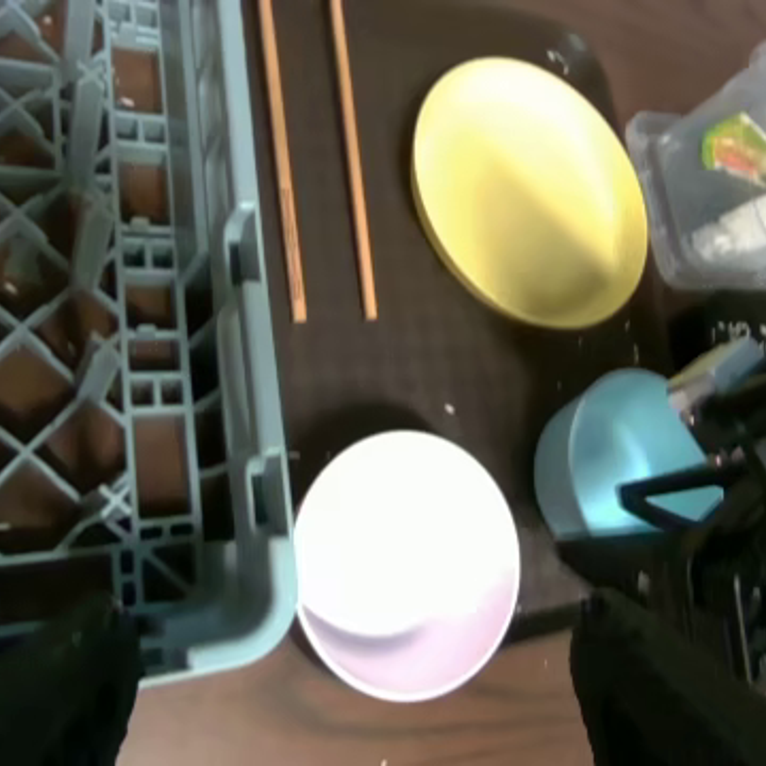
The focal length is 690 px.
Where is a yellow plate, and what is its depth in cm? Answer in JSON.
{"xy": [522, 171], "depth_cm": 45.6}
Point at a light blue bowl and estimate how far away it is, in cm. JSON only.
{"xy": [618, 439], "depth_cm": 37.1}
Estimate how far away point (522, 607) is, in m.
0.39
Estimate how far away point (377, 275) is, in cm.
39.7
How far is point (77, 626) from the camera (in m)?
0.08
